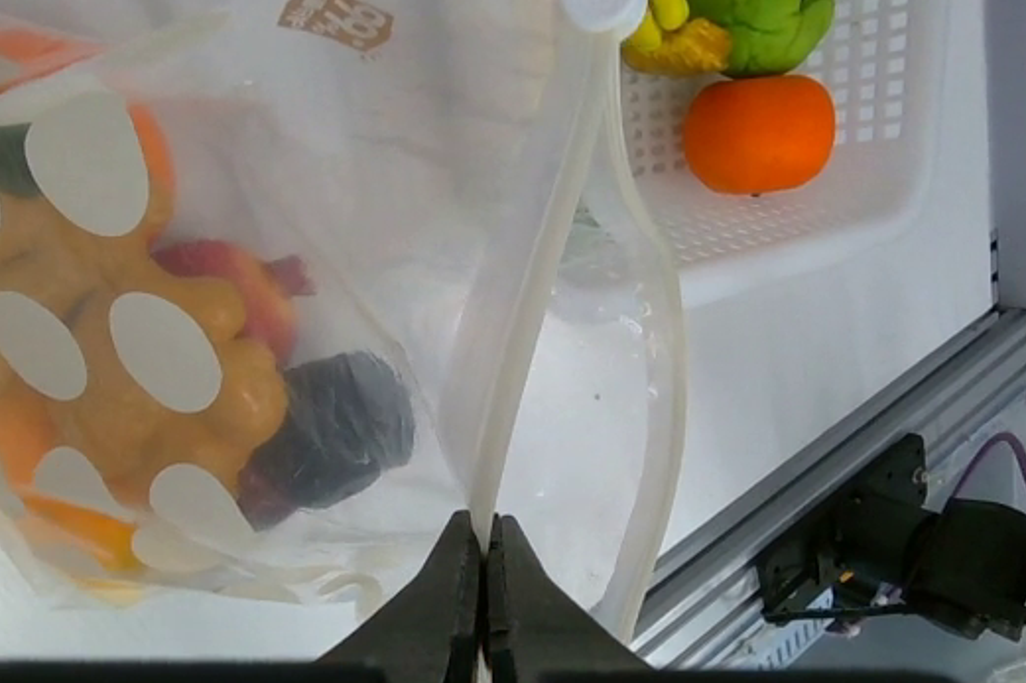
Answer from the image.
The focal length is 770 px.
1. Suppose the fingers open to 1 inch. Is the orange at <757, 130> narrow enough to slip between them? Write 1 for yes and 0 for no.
0
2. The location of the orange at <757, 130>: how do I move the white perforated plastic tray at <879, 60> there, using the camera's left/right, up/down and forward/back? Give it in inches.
2.7 inches left, 1.7 inches down and 0.6 inches back
